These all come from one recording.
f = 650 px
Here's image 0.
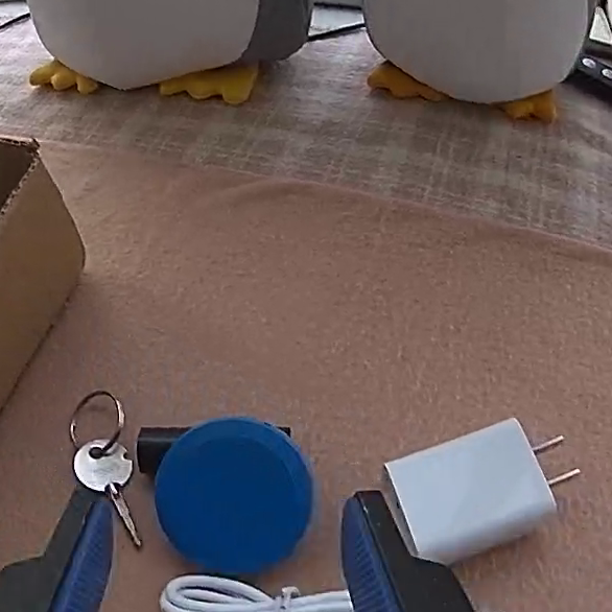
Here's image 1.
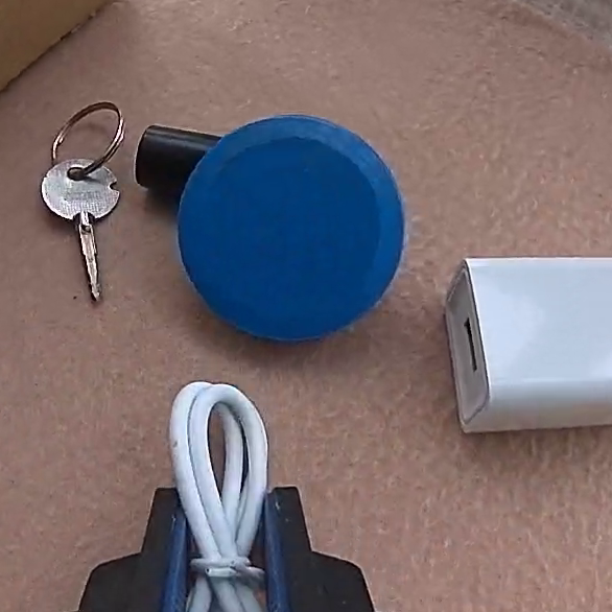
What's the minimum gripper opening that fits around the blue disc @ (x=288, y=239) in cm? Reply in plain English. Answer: Close to 4.8 cm.
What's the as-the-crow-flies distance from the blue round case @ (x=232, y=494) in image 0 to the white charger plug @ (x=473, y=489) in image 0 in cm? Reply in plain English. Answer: It's about 7.4 cm.
